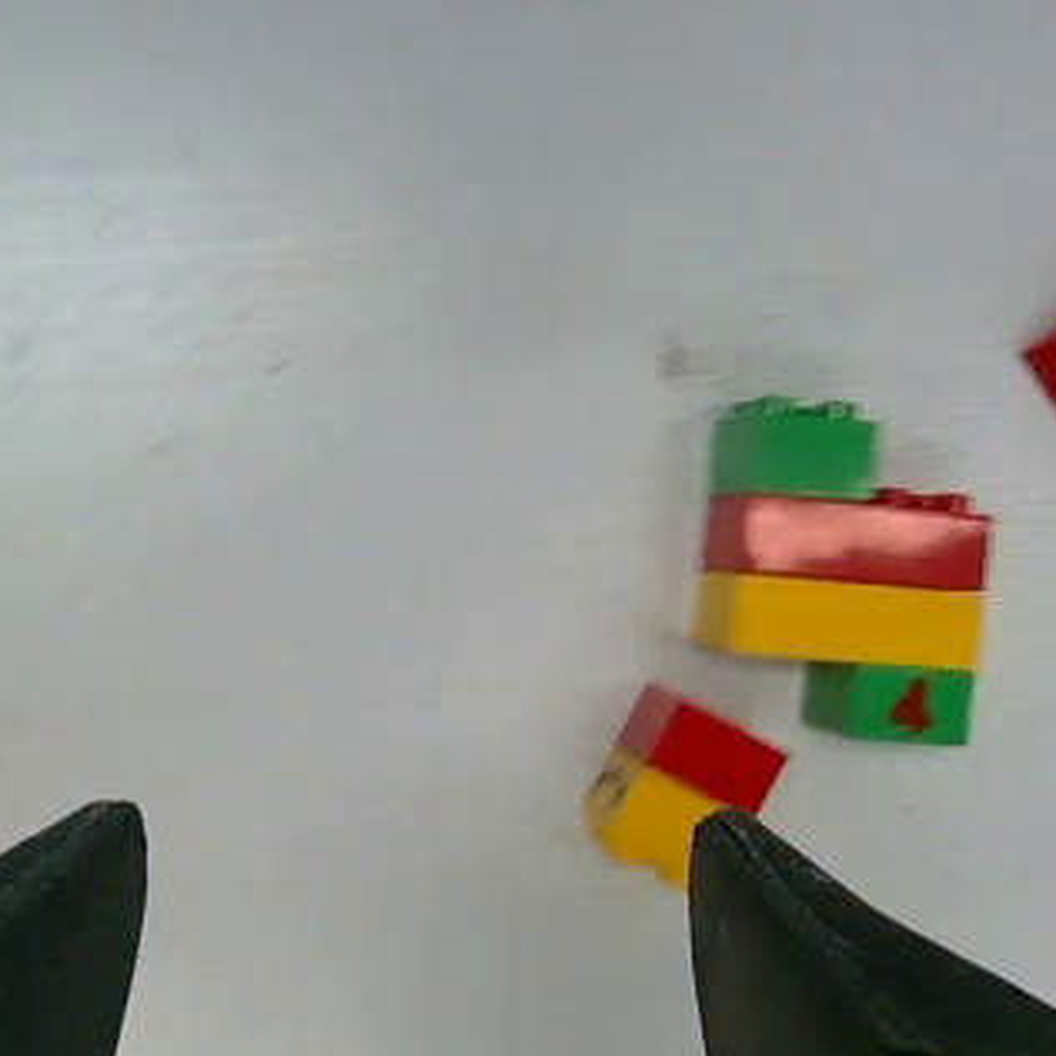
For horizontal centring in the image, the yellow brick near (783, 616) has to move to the left.
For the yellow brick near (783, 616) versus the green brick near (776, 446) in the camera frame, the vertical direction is down.
